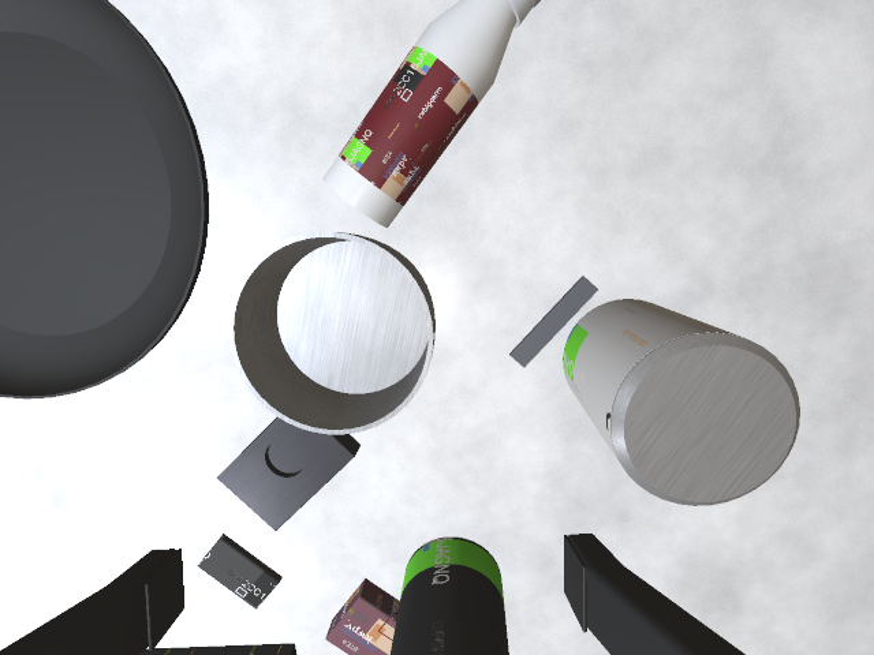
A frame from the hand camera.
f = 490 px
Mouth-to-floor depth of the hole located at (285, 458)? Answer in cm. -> approx. 0.6 centimetres
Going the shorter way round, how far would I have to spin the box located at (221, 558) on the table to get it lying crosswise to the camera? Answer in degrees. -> approx. 39°
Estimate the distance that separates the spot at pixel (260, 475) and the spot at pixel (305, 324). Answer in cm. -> approx. 10.2 centimetres
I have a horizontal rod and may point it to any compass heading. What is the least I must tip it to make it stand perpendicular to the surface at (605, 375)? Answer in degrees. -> approx. 0°
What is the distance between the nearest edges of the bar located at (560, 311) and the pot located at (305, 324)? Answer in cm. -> approx. 4.8 centimetres
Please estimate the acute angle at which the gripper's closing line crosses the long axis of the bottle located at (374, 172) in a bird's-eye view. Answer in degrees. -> approx. 51°
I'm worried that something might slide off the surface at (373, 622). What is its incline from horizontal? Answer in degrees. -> approx. 0°
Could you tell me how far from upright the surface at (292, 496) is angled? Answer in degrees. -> approx. 90°
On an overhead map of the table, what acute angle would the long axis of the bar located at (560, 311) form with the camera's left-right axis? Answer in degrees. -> approx. 49°
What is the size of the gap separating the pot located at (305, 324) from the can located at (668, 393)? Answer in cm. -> approx. 7.7 centimetres
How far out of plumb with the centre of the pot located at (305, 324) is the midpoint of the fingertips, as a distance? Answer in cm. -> approx. 6.1 centimetres
